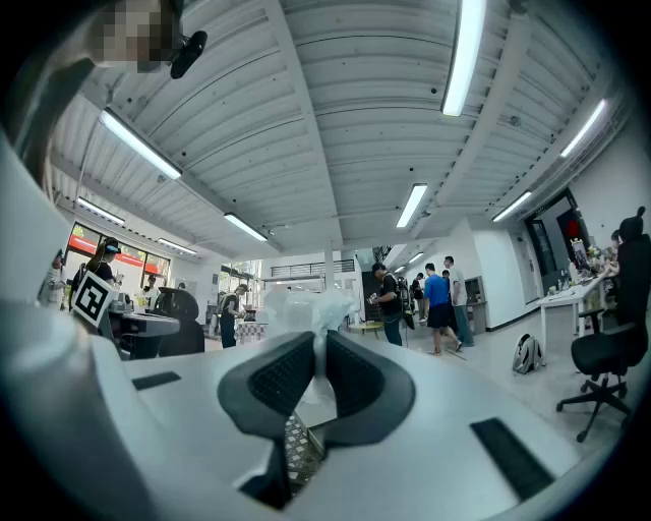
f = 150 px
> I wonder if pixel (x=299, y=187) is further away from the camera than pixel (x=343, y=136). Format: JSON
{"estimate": true}
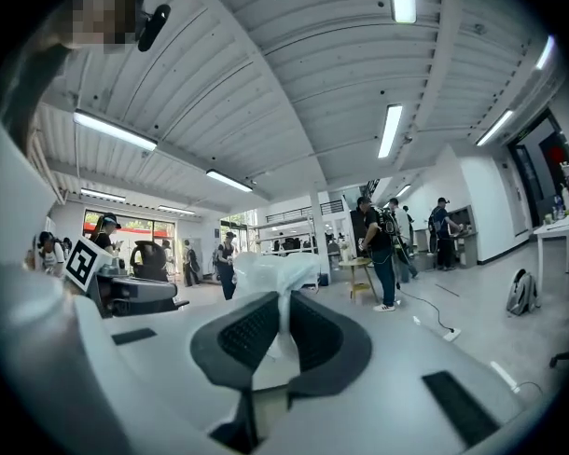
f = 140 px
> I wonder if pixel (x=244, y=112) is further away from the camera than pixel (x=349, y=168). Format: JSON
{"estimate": false}
